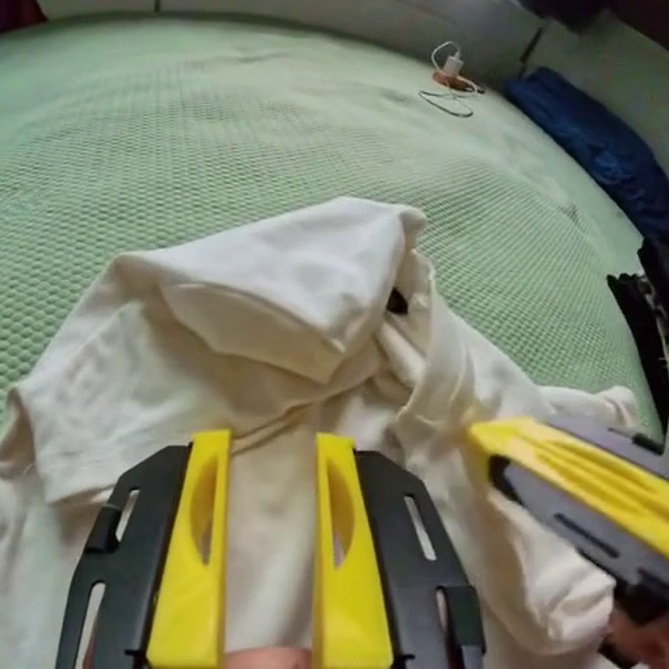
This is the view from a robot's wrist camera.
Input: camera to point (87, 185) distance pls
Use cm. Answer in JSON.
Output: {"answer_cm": 29.1}
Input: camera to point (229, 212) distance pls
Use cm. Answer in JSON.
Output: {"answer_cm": 31.9}
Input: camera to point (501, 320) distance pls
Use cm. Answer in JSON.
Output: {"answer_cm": 36.2}
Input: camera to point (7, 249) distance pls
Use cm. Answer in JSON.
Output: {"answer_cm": 22.6}
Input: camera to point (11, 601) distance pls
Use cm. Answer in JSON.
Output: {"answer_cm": 10.7}
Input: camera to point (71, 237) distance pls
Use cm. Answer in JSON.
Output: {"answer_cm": 24.9}
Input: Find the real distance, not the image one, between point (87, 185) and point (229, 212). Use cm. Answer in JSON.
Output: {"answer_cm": 13.7}
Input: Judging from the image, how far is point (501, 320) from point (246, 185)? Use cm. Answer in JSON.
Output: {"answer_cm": 27.7}
